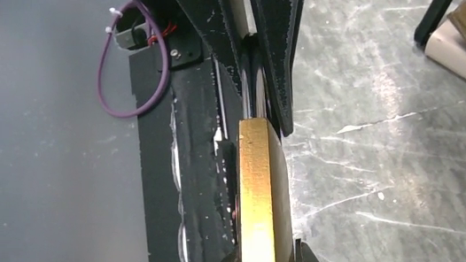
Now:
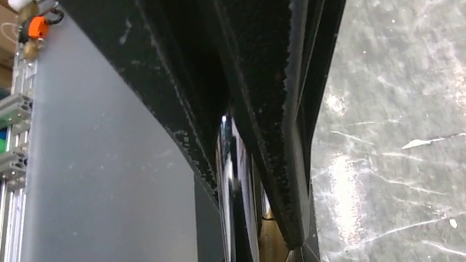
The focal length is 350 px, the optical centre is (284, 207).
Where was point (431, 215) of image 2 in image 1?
[363, 190]
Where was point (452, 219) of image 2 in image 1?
[380, 193]
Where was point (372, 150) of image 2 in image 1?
[311, 134]
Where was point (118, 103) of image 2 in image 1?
[53, 88]
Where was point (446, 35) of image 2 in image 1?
[372, 37]
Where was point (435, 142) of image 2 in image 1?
[364, 127]
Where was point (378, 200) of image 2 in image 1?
[318, 178]
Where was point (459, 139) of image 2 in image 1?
[384, 125]
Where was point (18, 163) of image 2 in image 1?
out of view
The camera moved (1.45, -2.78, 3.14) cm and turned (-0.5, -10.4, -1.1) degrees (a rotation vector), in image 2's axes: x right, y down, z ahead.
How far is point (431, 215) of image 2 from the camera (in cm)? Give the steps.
Same point in image 1: (363, 190)
Lens distortion: small
Without the rotation = (363, 190) rotated by (0.5, 10.4, 1.1) degrees = (434, 188)
Disparity in y = 188 − 215 = -27 px
Pixels from centre = 188 − 207 = -19 px
Depth = (focal length × move down − pixels from centre × move ahead) ÷ disparity = (350 × (-2.78) − (-19) × 3.14) ÷ (-27) = (-973 − (-59.66)) ÷ (-27) = -913.34 ÷ (-27) = 33.8 cm
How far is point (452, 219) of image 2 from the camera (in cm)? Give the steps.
Same point in image 1: (380, 193)
Lens distortion: small
Without the rotation = (380, 193) rotated by (0.5, 10.4, 1.1) degrees = (453, 191)
Disparity in y = 191 − 219 = -28 px
Pixels from centre = 191 − 207 = -16 px
Depth = (focal length × move down − pixels from centre × move ahead) ÷ disparity = (350 × (-2.78) − (-16) × 3.14) ÷ (-28) = (-973 − (-50.24)) ÷ (-28) = -922.76 ÷ (-28) = 33.0 cm
